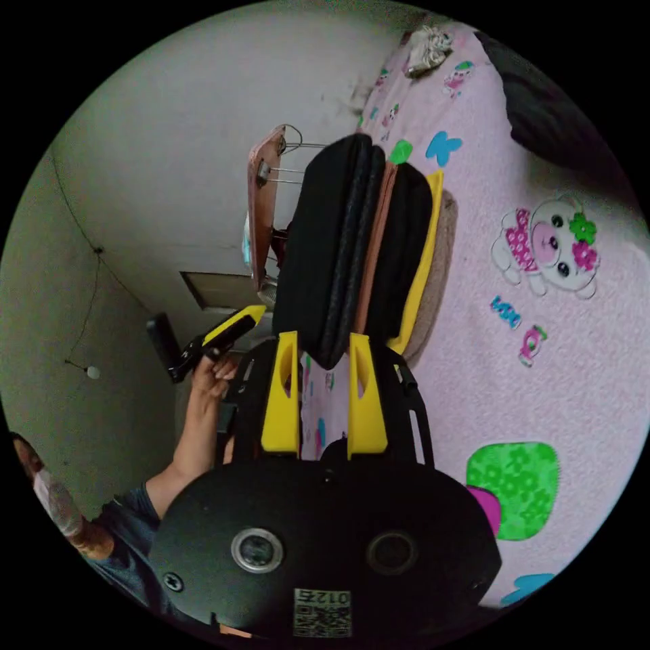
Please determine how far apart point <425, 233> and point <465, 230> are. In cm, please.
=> About 8.3 cm.
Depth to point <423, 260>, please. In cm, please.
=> Depth: 18.9 cm.
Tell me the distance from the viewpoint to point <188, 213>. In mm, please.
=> Estimated at 1040 mm.
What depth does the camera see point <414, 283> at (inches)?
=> It's about 7.8 in away.
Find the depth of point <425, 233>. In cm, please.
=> About 18.3 cm.
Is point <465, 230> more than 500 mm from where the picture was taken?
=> No.
